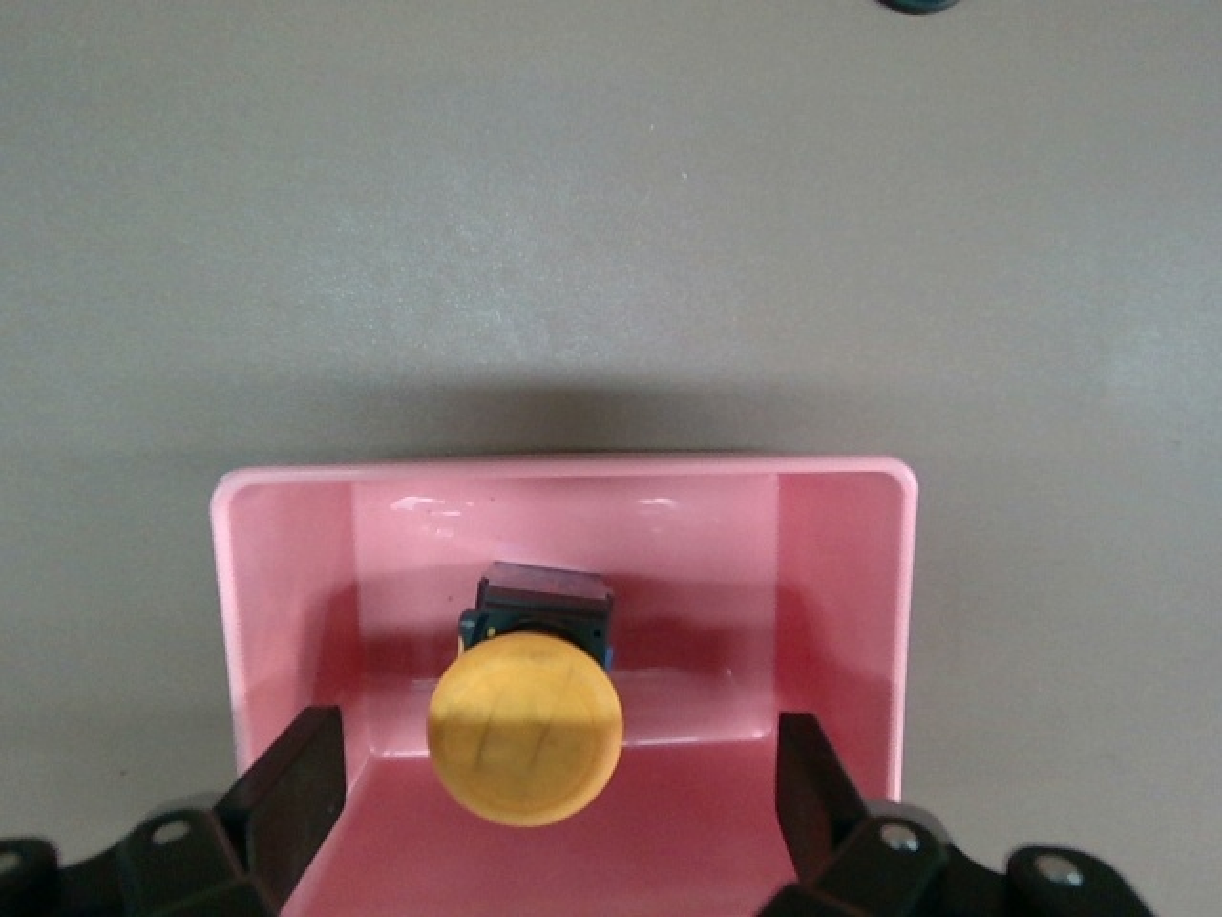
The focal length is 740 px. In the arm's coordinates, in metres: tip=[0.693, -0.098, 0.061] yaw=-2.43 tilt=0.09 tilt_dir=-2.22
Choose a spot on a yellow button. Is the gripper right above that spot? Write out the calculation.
Yellow button: at (522, 730)
Where the gripper would land: (567, 730)
Gap right in the picture ≈ -0.009 m
Gap up in the picture ≈ 0.011 m
Picture right, in the arm's axes = (cos(yaw), sin(yaw)) = (cos(-2.43), sin(-2.43)) = (-0.757, -0.653)
Picture up, in the arm's axes = (-sin(yaw), cos(yaw)) = (0.653, -0.757)
Move = gap right · picture right + gap up · picture up = -0.009 · (-0.757, -0.653) + 0.011 · (0.653, -0.757) = (0.014, -0.002) m
New position = tip + move = (0.693, -0.098) + (0.014, -0.002) = (0.707, -0.100) m
Length of the move = √(0.014² + (-0.002)²) = 0.014 m
Lined up (within 0.02 m)? 0.014 < 0.02, so yes
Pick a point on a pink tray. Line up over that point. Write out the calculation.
Pink tray: at (839, 554)
Where the gripper would land: (567, 730)
Gap right in the picture ≈ 0.070 m
Gap up in the picture ≈ 0.034 m
Picture right, in the arm's axes = (cos(yaw), sin(yaw)) = (cos(-2.43), sin(-2.43)) = (-0.757, -0.653)
Picture up, in the arm's axes = (-sin(yaw), cos(yaw)) = (0.653, -0.757)
Move = gap right · picture right + gap up · picture up = 0.070 · (-0.757, -0.653) + 0.034 · (0.653, -0.757) = (-0.031, -0.071) m
New position = tip + move = (0.693, -0.098) + (-0.031, -0.071) = (0.662, -0.169) m
Length of the move = √((-0.031)² + (-0.071)²) = 0.077 m
Lined up already (within 0.02 m)? 0.077 ≥ 0.02, so no
